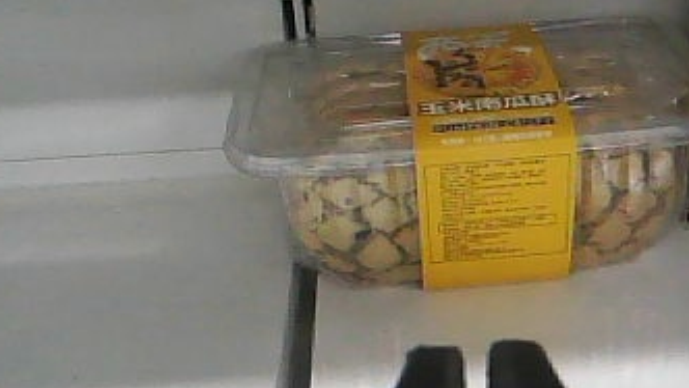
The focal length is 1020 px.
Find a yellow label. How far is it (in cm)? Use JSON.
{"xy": [494, 129], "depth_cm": 45.9}
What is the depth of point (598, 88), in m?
0.504
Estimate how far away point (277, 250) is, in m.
0.558
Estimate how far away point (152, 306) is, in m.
0.514
